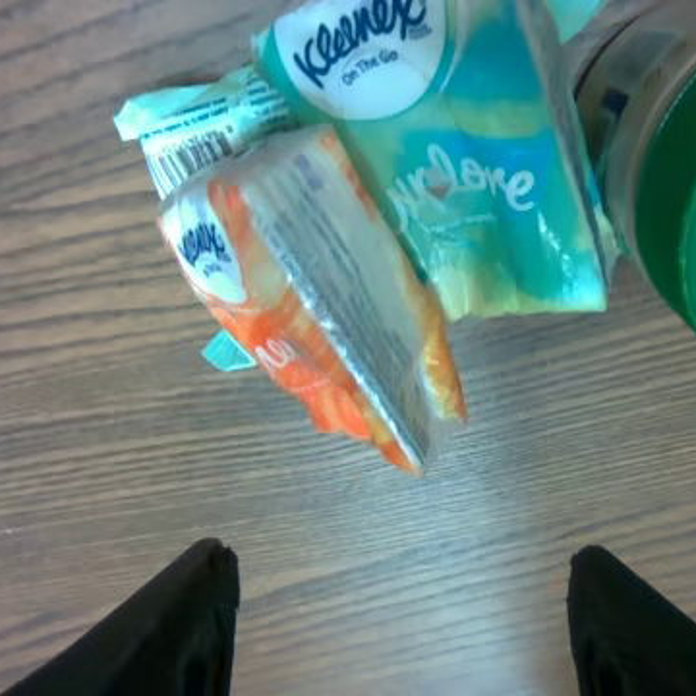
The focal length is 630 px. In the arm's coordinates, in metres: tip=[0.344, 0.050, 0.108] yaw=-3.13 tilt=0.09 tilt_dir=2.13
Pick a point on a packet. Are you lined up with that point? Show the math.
Packet: pixel (279, 234)
Spot straight below the gripper: (408, 406)
Offset right in the image ≈ -0.024 m
Offset up in the image ≈ 0.039 m
Image right, in the arm's axes = (cos(yaw), sin(yaw)) = (cos(-3.13), sin(-3.13)) = (-1.000, -0.012)
Image up, in the arm's axes = (-sin(yaw), cos(yaw)) = (0.012, -1.000)
Move = offset right × image right + offset up × image up = -0.024 × (-1.000, -0.012) + 0.039 × (0.012, -1.000) = (0.024, -0.039) m
Target = tip + move = (0.344, 0.050) + (0.024, -0.039) = (0.368, 0.011) m
Distance to move = √(0.024² + (-0.039)²) = 0.046 m
Lined up (within 0.02 m)? 0.046 ≥ 0.02, so no
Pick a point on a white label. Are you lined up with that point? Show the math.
White label: pixel (360, 47)
Spot straight below the gripper: (408, 406)
Offset right in the image ≈ -0.008 m
Offset up in the image ≈ 0.069 m
Image right, in the arm's axes = (cos(yaw), sin(yaw)) = (cos(-3.13), sin(-3.13)) = (-1.000, -0.012)
Image up, in the arm's axes = (-sin(yaw), cos(yaw)) = (0.012, -1.000)
Move = offset right × image right + offset up × image up = -0.008 × (-1.000, -0.012) + 0.069 × (0.012, -1.000) = (0.009, -0.069) m
Target = tip + move = (0.344, 0.050) + (0.009, -0.069) = (0.353, -0.019) m
Distance to move = √(0.009² + (-0.069)²) = 0.070 m
Lined up (within 0.02 m)? 0.070 ≥ 0.02, so no
